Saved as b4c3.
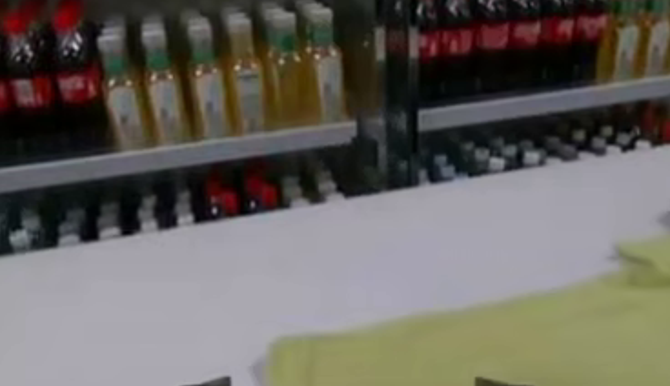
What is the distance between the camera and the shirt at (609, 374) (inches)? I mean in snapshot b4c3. ~14.5 inches
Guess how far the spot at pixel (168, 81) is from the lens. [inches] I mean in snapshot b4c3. ~41.0 inches
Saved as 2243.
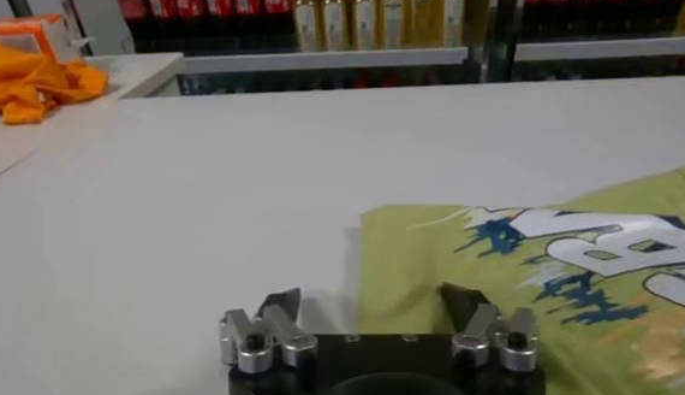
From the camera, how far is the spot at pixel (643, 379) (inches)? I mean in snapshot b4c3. ~14.3 inches
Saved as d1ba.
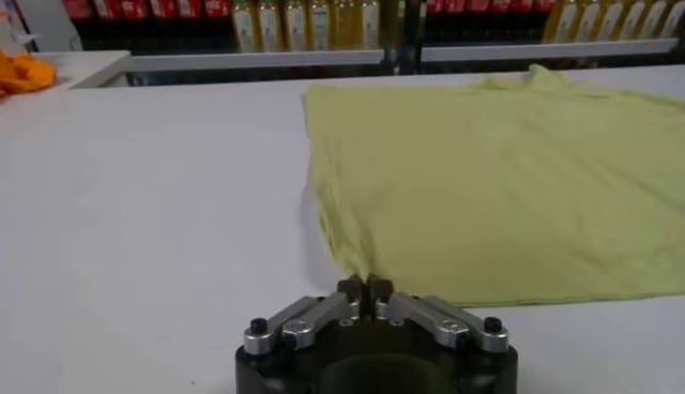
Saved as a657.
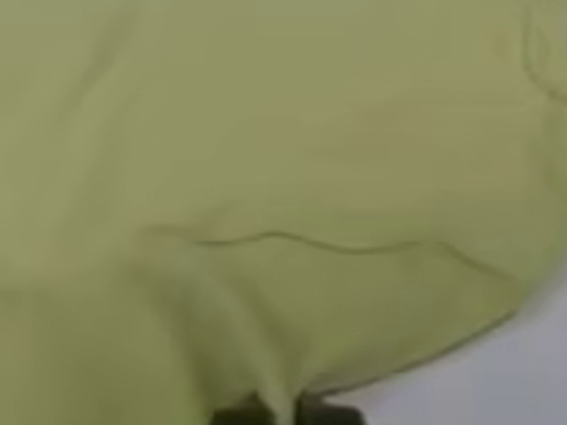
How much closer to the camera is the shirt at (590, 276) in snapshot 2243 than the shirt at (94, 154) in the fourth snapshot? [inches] 4.8 inches
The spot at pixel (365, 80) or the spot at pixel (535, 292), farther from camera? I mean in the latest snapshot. the spot at pixel (365, 80)
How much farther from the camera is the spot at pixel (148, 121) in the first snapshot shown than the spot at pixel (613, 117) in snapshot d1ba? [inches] 23.2 inches
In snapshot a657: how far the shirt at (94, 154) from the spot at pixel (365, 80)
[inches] ~4.7 inches
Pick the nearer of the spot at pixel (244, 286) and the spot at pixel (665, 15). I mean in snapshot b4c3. the spot at pixel (244, 286)
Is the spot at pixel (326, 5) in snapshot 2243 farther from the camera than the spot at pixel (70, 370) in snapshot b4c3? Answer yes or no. yes
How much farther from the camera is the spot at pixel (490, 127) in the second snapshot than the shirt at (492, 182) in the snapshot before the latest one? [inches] 3.8 inches
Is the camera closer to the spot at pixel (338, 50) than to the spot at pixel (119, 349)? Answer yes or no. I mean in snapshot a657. no
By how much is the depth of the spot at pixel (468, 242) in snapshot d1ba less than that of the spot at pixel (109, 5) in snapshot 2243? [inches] 28.7 inches
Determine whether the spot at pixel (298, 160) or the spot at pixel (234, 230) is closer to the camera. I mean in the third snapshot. the spot at pixel (234, 230)
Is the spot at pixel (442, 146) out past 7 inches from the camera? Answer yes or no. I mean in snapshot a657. yes
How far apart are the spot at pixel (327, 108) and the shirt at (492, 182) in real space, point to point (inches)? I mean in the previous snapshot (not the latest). ~9.6 inches
